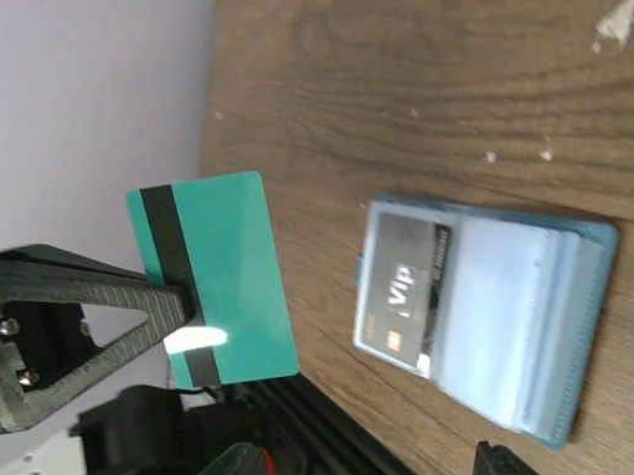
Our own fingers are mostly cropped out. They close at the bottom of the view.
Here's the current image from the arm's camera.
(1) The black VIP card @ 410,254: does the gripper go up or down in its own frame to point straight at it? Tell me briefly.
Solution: The gripper should go down.
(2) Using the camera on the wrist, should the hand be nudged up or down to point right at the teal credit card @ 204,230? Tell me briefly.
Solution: Up from the camera's view.
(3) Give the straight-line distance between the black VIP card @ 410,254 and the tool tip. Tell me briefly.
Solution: 7.8 inches in a straight line.
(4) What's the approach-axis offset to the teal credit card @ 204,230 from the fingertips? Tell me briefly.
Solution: Approximately 4.4 inches.
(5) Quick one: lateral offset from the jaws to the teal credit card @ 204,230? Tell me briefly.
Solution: Looks like 2.6 inches left.
